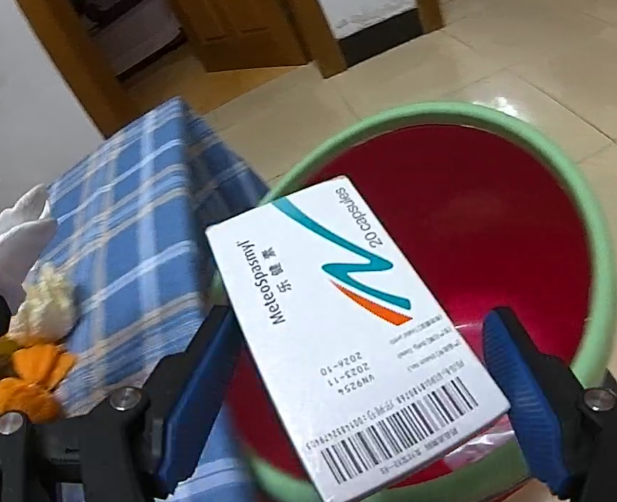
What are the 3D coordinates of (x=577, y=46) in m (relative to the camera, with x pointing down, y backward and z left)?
(-0.659, -1.121, -0.877)

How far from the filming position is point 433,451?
86mm

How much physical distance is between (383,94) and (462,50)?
0.35 m

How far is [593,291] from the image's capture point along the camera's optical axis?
0.517 feet

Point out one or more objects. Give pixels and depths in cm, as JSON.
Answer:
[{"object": "white medicine box", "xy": [353, 334], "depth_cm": 10.5}]

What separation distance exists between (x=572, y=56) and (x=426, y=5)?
63.6 centimetres

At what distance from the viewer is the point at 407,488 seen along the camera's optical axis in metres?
0.15

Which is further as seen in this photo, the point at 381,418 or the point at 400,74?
the point at 400,74

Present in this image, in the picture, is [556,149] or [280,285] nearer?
[280,285]

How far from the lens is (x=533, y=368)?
0.09 metres

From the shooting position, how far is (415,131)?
273 millimetres

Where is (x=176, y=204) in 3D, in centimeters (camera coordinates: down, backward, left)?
(-3.2, -30.9, 9.7)

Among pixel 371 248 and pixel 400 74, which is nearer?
pixel 371 248

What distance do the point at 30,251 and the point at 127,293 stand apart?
4.61 inches

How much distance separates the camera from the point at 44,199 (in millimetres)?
163

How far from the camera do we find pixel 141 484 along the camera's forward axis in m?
0.06

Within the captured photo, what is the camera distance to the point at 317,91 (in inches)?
62.15

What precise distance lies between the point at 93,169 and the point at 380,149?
0.33m
